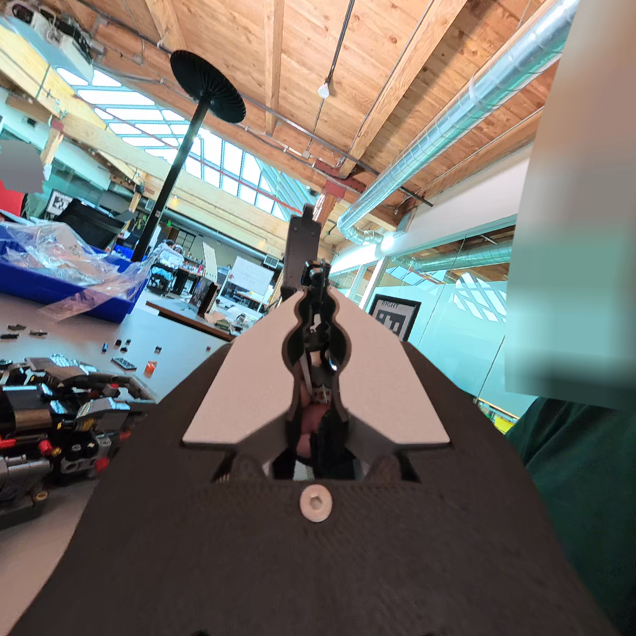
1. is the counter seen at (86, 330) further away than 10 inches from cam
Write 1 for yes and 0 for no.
1
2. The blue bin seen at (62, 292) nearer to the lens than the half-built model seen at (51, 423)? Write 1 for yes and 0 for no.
0
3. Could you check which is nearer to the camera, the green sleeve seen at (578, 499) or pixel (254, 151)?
the green sleeve seen at (578, 499)
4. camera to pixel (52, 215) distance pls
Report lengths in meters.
3.421 meters
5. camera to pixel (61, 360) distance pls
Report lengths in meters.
0.228 meters
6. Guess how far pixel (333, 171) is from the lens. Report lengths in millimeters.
4286 millimeters
